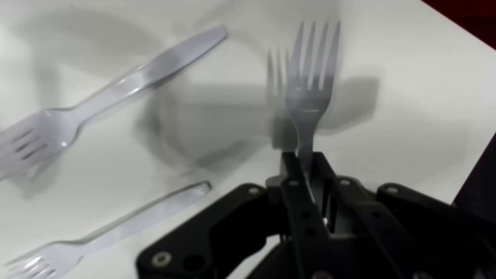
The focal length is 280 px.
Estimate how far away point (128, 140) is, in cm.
18.5
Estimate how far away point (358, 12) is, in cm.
17.8
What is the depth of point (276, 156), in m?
0.207
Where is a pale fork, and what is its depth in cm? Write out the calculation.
Pixel: (307, 98)
Edges: (286, 96), (329, 102)
Span in the image = sqrt((329 - 286)^2 + (102 - 96)^2) = 43 px
Physical span ≈ 2.8 cm
Depth = focal length * physical span / span in the image = 280 * 2.8 / 43 = 18.2 cm
